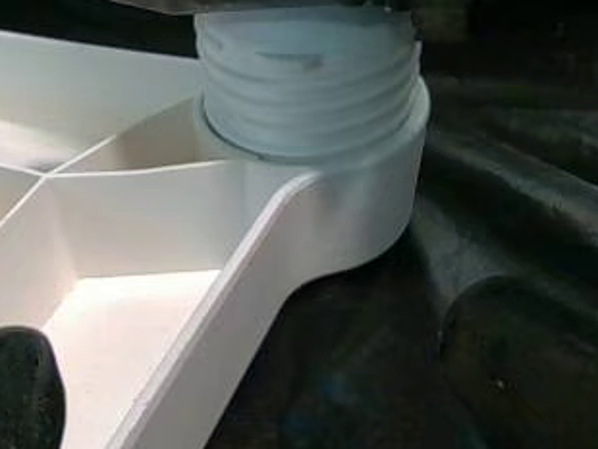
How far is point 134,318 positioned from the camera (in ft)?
0.546

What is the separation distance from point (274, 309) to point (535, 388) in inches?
3.19

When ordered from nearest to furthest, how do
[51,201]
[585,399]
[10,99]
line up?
[585,399]
[51,201]
[10,99]

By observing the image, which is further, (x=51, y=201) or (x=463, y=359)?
(x=51, y=201)

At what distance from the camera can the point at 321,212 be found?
0.164m

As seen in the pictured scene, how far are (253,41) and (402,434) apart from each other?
77 mm

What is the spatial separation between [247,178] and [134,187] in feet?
0.080

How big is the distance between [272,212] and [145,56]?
0.068 meters

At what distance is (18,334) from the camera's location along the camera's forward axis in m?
0.092

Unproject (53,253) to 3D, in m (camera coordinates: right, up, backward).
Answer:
(-0.055, -0.006, -0.168)

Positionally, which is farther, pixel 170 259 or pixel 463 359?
pixel 170 259

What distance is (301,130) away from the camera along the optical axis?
0.509 ft

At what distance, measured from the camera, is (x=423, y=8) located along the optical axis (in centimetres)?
11.5

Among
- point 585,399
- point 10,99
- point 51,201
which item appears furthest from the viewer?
point 10,99

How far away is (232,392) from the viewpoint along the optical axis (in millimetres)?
148

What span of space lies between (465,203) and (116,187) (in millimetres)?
86

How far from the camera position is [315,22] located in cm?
13.6

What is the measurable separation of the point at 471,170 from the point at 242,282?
0.088 m

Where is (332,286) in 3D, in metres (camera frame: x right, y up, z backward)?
(0.007, -0.014, -0.178)

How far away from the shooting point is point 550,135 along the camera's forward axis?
222mm

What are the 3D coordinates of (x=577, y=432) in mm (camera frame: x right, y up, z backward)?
(26, -20, -79)

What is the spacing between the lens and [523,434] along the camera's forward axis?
8.8cm

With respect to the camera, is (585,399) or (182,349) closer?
(585,399)
